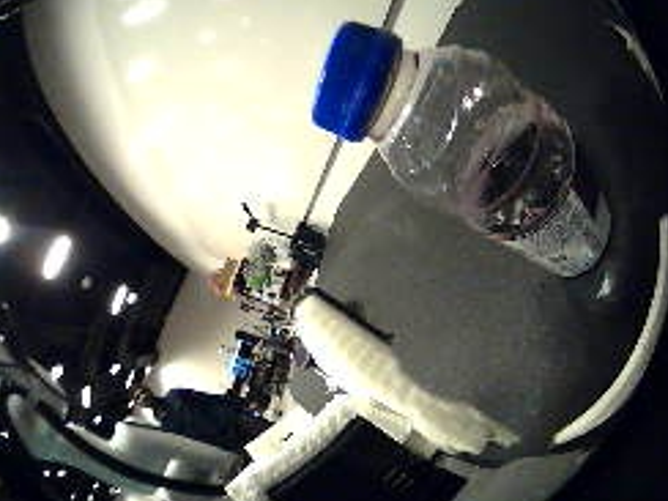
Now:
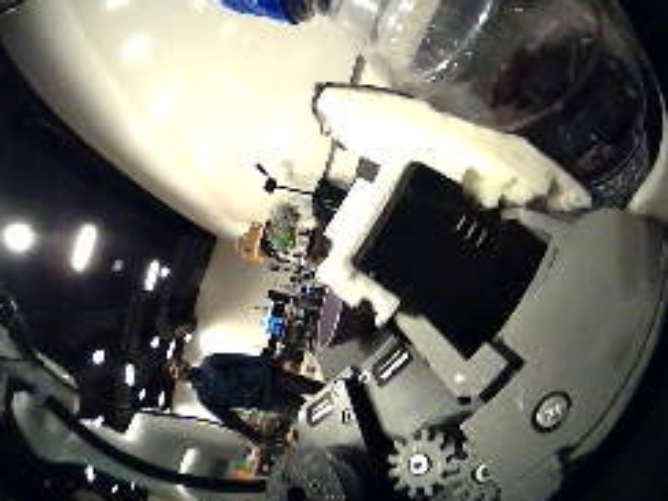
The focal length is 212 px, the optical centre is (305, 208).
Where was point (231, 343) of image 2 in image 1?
[193, 381]
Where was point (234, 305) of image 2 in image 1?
[199, 342]
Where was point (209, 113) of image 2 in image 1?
[204, 150]
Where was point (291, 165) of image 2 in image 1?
[274, 208]
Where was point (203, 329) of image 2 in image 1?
[165, 364]
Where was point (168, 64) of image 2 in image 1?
[175, 98]
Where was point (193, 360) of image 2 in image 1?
[154, 390]
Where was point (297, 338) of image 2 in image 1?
[264, 381]
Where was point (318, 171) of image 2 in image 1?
[299, 215]
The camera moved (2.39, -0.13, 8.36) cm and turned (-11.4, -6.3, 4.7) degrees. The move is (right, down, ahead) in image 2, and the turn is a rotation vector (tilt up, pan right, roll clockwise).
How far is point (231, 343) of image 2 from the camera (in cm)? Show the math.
Match in image 1: (193, 381)
Lens distortion: too large to triangulate
Depth by eye ~ 514.5 cm
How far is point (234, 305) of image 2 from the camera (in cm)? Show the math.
Match in image 1: (199, 342)
Lens distortion: too large to triangulate
Depth by eye ~ 555.0 cm
